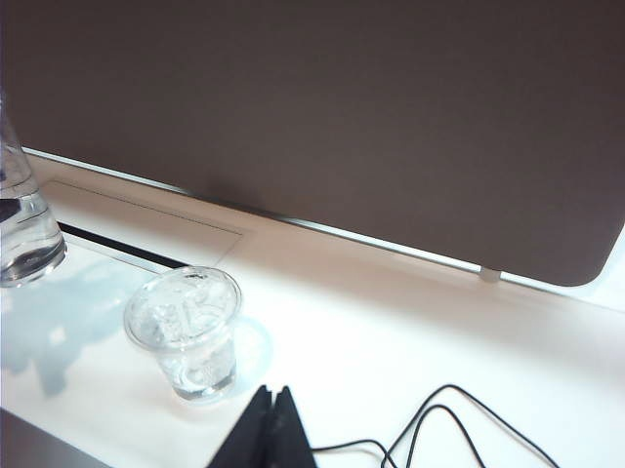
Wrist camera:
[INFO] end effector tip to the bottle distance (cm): 35.9
